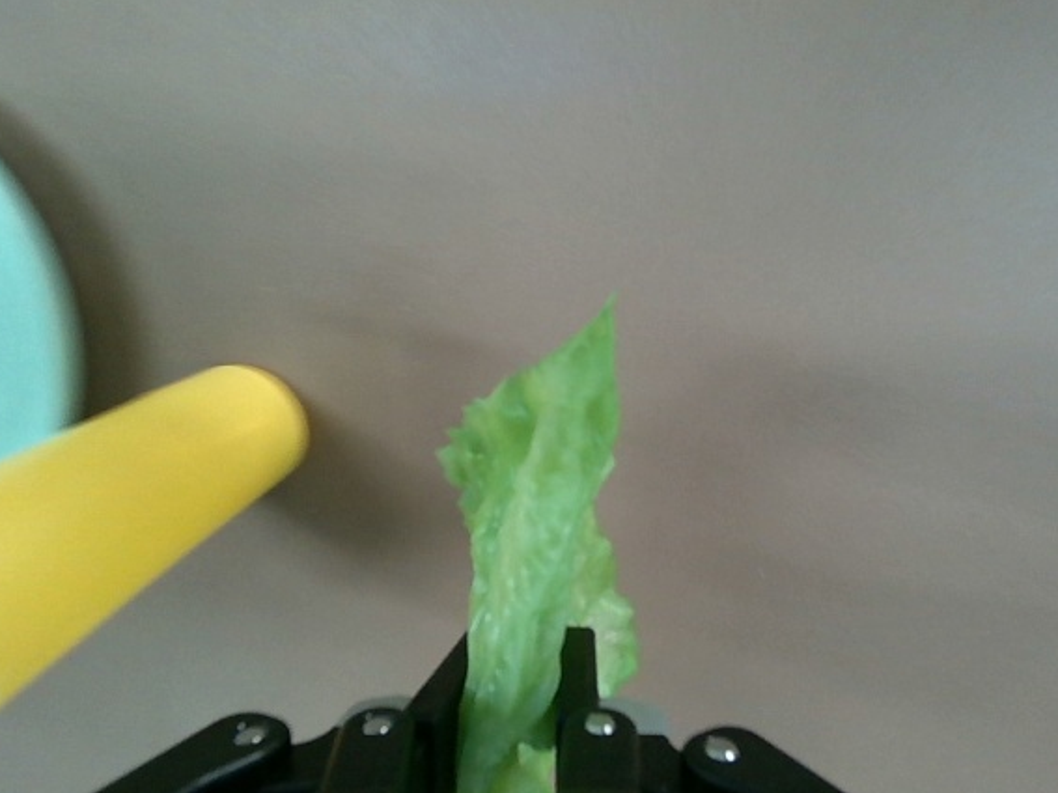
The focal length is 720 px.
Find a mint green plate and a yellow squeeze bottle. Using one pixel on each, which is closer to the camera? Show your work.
Mint green plate: pixel (23, 318), depth ≈ 25.9 cm
Yellow squeeze bottle: pixel (90, 514), depth ≈ 17.2 cm
Depths: 17.2 < 25.9
Answer: yellow squeeze bottle
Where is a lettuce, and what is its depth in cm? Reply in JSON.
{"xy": [529, 461], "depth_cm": 14.2}
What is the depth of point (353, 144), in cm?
23.3
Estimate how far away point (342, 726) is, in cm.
11.7
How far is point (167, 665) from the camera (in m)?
0.310
